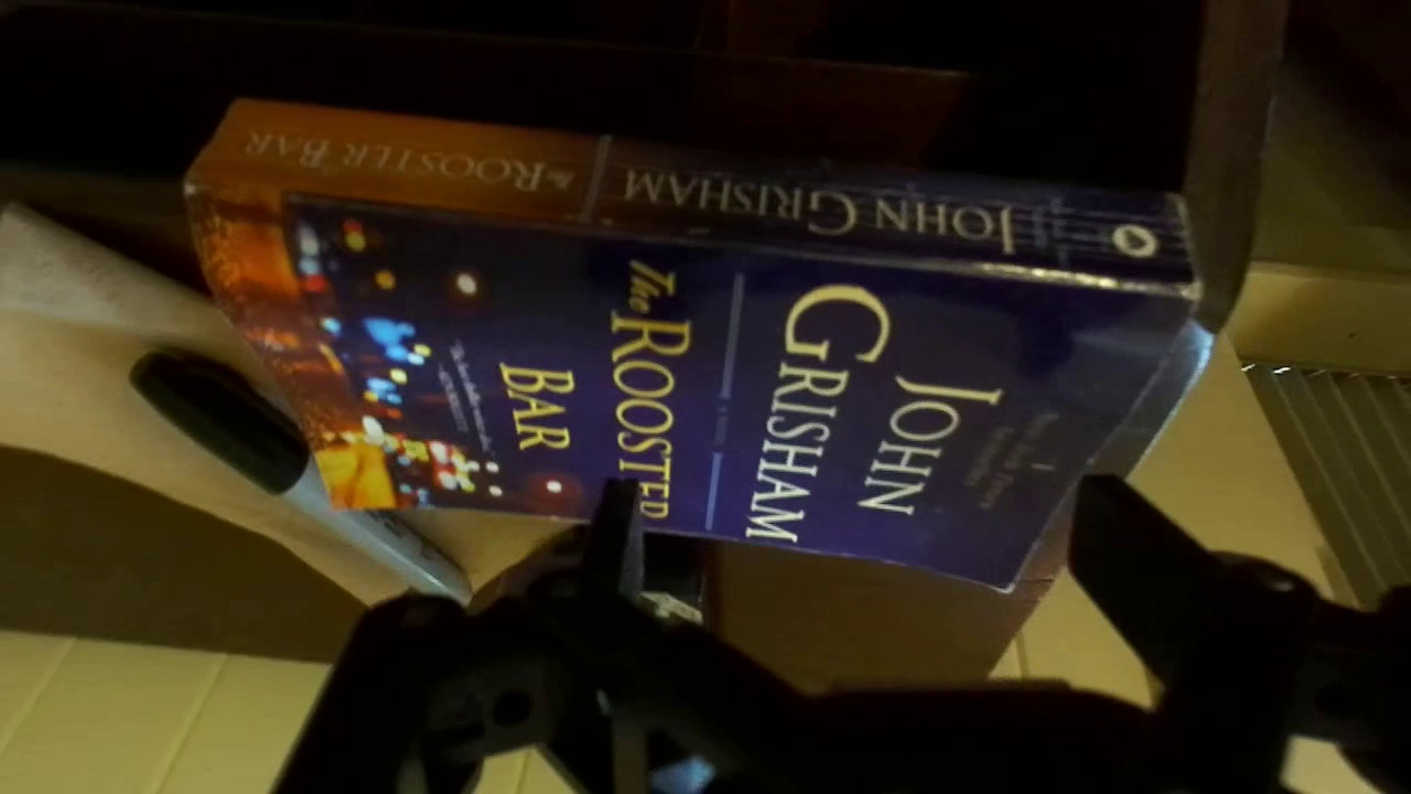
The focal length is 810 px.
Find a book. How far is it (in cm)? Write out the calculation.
Location: (840, 345)
Opposite edges: (218, 300), (1139, 397)
Size in pixels = √((1139 - 218)² + (397 - 300)²) = 926 px
True size ≈ 18.8 cm
Distance from the camera = focal length × true size / size in pixels = 810 × 18.8 / 926 = 16.4 cm
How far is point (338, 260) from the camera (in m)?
0.159
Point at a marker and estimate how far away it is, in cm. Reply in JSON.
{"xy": [198, 393], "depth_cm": 22.3}
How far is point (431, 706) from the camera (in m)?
0.090
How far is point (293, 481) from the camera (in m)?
0.245
